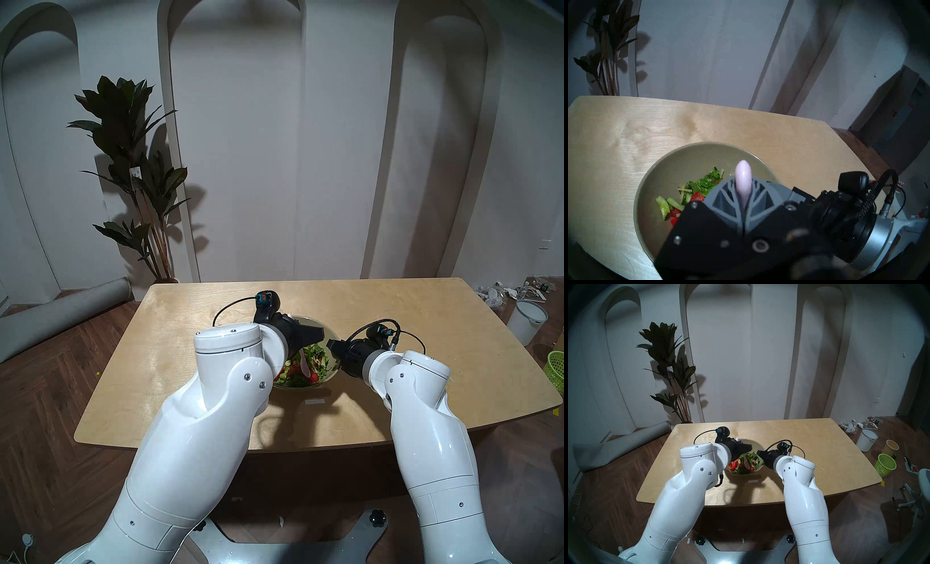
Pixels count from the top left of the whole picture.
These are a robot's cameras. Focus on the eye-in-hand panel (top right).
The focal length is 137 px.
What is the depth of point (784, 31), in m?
1.512
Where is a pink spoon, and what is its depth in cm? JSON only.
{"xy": [742, 185], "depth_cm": 10.5}
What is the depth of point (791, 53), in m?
1.731
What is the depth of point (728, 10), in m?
1.108
